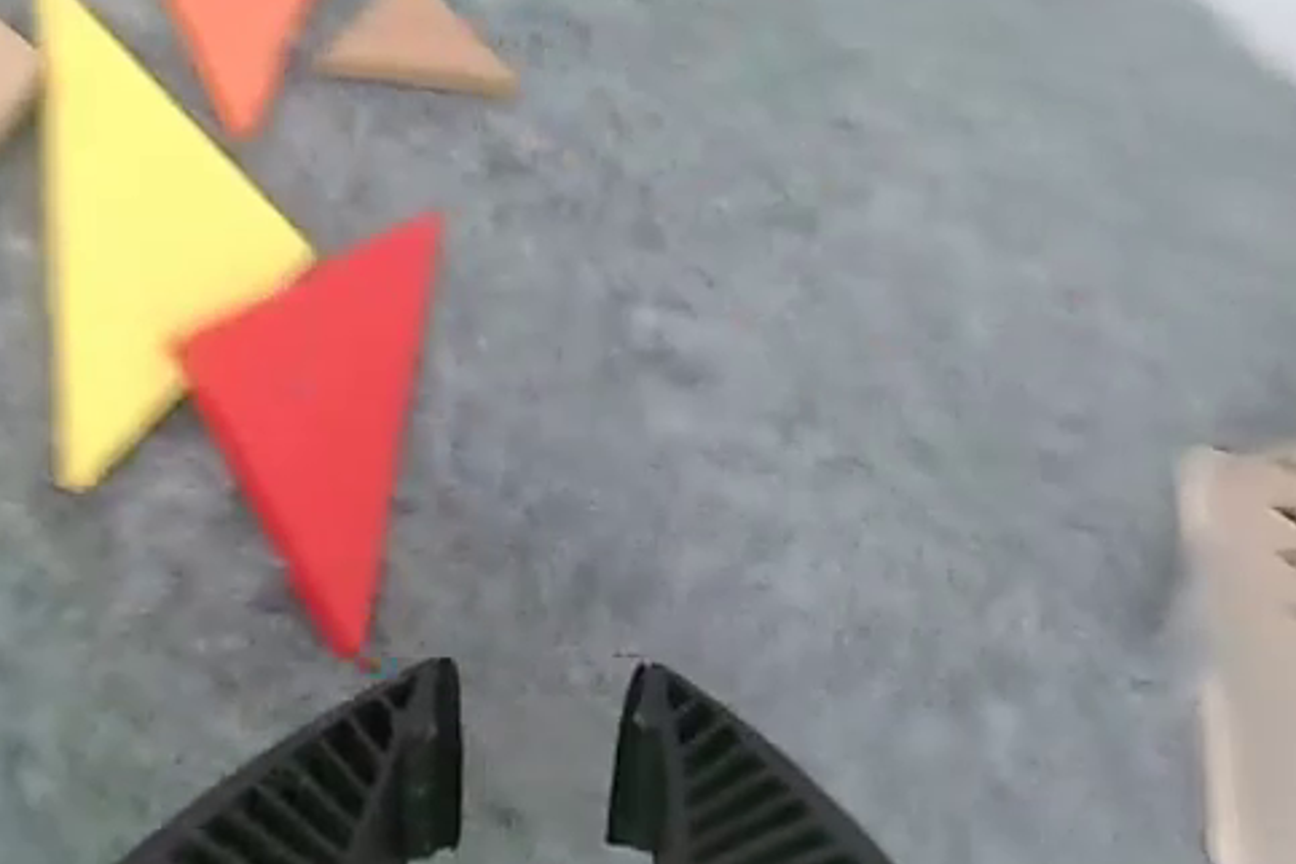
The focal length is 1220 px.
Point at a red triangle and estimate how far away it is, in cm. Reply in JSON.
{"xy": [317, 411], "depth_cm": 24.1}
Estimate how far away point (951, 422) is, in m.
0.355
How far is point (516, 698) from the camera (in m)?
0.262
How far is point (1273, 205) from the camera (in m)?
0.479
